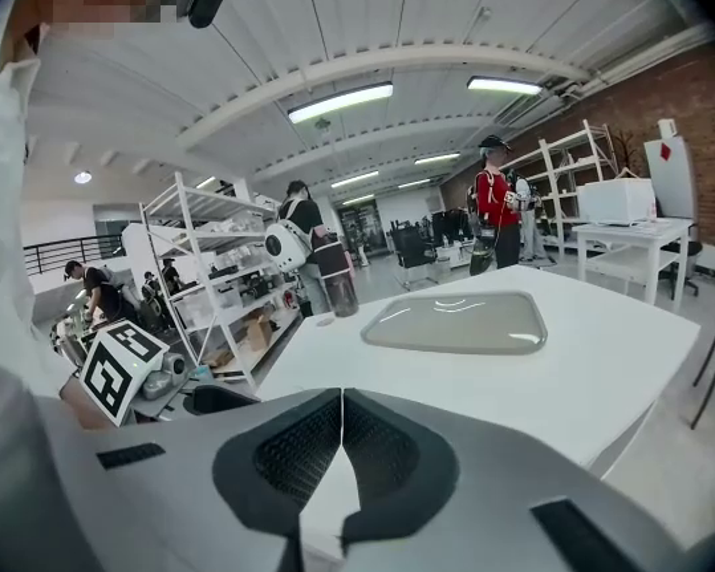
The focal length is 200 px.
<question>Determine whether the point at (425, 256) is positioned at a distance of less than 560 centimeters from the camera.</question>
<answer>yes</answer>
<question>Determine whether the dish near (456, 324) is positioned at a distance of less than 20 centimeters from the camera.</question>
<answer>no</answer>
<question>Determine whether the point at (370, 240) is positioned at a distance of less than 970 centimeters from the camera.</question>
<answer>yes</answer>
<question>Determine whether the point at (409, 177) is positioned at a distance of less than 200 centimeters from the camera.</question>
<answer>no</answer>
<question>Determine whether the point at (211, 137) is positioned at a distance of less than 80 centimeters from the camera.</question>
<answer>no</answer>
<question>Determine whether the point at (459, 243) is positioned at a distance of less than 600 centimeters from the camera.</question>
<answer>yes</answer>
